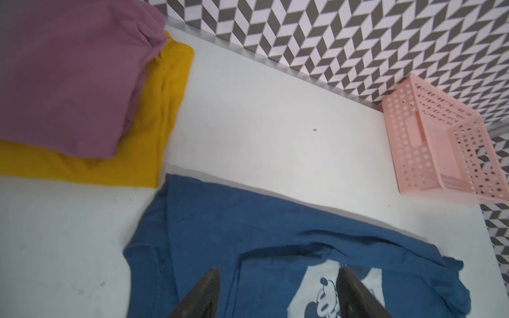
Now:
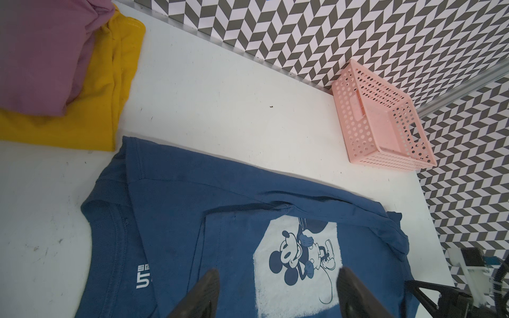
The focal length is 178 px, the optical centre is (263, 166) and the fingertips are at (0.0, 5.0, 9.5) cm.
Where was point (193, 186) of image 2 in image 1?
[230, 226]
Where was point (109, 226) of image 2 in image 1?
[147, 270]
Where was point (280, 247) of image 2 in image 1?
[317, 297]
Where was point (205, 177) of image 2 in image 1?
[243, 216]
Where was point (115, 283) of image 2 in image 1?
out of view
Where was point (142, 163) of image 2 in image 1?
[183, 203]
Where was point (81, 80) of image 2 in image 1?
[132, 115]
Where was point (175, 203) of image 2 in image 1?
[212, 246]
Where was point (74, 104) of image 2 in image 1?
[124, 142]
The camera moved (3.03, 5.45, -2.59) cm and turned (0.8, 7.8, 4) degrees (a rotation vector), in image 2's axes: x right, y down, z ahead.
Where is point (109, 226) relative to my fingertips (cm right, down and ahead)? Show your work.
Same point in image 1: (147, 270)
Lens distortion: small
Corrected for the turn = (147, 270) rotated by (-0.8, -7.8, -4) degrees = (116, 294)
Shift in y = 294 - 226 = 68 px
Pixels from centre = 294 - 166 = 128 px
Depth = (focal length * move down - pixels from centre * move ahead) / shift = (178 * 5.45 - 128 * (-2.59)) / 68 = (970.1 - (-331.52)) / 68 = 1301.62 / 68 = 19.1 cm
Right of the camera: about -16.6 cm
Down from the camera: about 6.0 cm
Offset = (right, down, depth) - fingertips = (-16.6, 6.0, 19.1) - (0.0, 5.0, 9.5) = (-16.6, 1.0, 9.6) cm
If I closed now, would that point be between the fingertips? no
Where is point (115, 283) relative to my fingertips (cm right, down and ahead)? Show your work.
Same point in image 1: out of view, so can't triangulate
Depth by eye: about 18.4 cm
Right of the camera: about -15.4 cm
Down from the camera: about 11.4 cm
Offset = (right, down, depth) - fingertips = (-15.4, 11.4, 18.4) - (0.0, 5.0, 9.5) = (-15.4, 6.4, 8.9) cm
If I closed now, would that point be between the fingertips? no
